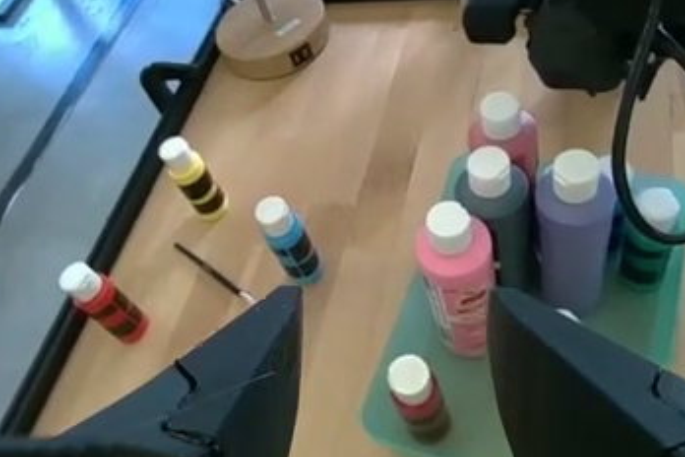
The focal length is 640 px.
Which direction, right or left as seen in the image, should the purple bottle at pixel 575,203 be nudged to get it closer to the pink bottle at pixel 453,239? left
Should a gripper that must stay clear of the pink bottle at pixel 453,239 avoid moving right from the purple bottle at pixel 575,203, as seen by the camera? no
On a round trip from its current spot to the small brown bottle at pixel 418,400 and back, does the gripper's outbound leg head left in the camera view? no
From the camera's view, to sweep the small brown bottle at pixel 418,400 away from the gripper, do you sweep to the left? no
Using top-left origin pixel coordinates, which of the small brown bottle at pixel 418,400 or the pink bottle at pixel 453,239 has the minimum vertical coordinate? the pink bottle
